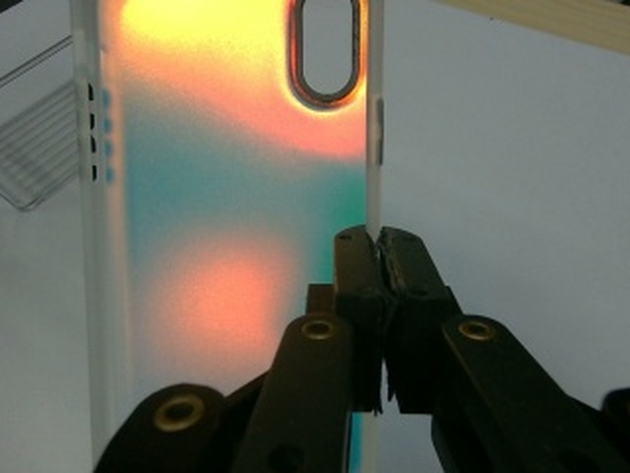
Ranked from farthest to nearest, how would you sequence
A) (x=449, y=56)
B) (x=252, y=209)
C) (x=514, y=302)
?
(x=449, y=56) > (x=514, y=302) > (x=252, y=209)

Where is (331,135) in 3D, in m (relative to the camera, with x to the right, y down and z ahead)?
(0.004, -0.024, 0.099)

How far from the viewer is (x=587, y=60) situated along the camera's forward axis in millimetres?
282

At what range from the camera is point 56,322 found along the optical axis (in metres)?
0.23

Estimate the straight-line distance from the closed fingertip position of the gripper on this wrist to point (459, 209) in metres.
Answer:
0.14

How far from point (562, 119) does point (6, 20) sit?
1.582 feet

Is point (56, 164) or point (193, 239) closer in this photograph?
point (193, 239)

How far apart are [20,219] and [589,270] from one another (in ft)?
1.08

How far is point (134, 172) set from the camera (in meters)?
0.10

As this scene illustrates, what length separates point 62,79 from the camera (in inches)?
13.78

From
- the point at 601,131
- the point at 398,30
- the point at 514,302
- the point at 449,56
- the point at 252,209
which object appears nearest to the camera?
the point at 252,209

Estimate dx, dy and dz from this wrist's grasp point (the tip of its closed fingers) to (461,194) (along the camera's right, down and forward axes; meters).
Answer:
(0.069, -0.031, 0.128)

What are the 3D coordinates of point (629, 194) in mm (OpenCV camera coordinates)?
(172, -23, 224)

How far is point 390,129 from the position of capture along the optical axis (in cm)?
27.5

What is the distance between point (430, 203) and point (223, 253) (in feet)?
0.54

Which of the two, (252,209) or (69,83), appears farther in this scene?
(69,83)

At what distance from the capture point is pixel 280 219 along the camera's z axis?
10.0 cm

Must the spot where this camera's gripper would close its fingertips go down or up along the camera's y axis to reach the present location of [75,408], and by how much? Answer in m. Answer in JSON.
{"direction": "down", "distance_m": 0.075}

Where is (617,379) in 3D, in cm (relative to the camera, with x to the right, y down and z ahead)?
(13.1, 6.2, 17.7)

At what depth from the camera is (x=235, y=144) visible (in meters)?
0.10

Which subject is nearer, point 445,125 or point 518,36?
point 445,125

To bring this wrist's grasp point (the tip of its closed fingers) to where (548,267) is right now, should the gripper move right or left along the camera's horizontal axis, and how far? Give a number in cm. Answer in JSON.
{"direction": "right", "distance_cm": 10.3}

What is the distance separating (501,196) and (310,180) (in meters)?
0.17

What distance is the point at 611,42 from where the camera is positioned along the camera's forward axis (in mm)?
315

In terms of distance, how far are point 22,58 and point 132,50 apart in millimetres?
365

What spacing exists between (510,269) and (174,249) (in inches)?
6.78

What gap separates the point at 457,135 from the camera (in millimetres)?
264
